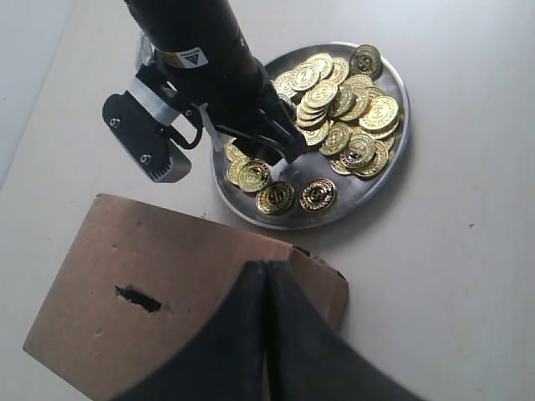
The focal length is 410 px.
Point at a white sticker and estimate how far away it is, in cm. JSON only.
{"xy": [192, 58], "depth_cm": 24.9}
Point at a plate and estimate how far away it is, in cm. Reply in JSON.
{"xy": [311, 166], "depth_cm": 38.8}
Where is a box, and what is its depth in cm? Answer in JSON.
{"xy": [103, 342], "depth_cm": 28.2}
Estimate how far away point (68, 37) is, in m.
0.70
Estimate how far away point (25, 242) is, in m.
0.54
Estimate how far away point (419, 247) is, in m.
0.32
